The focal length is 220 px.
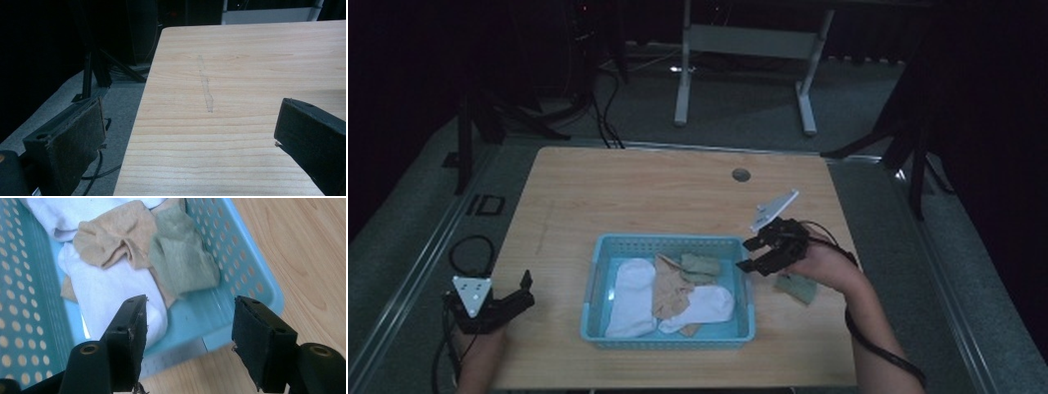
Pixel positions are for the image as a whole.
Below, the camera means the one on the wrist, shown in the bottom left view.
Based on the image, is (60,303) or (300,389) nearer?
(300,389)

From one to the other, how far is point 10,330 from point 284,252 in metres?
0.288

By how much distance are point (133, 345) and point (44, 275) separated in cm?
22.0

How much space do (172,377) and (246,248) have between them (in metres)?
0.141

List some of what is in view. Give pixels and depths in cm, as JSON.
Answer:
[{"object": "basket wall", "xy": [251, 269], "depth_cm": 17.3}, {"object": "green sock", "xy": [182, 259], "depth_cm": 19.2}, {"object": "tan sock", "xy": [113, 240], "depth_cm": 23.2}]

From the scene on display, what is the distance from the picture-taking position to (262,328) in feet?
0.249

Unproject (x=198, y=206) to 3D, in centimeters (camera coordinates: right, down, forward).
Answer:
(2.7, -9.5, 23.0)

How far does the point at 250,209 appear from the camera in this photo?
27.5 cm

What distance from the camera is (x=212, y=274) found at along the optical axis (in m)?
0.209

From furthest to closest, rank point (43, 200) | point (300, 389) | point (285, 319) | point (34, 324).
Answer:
1. point (43, 200)
2. point (285, 319)
3. point (34, 324)
4. point (300, 389)

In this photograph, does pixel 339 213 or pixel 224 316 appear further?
pixel 339 213

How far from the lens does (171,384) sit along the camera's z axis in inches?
8.35

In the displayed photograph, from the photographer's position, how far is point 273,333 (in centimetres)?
7.1

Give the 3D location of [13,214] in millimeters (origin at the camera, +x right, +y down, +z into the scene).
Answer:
(-181, -93, 241)

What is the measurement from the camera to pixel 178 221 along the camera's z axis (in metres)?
0.194

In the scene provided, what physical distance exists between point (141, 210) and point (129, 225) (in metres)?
0.023

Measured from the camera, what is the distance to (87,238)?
0.241 metres

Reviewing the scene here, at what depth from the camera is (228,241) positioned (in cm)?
19.3
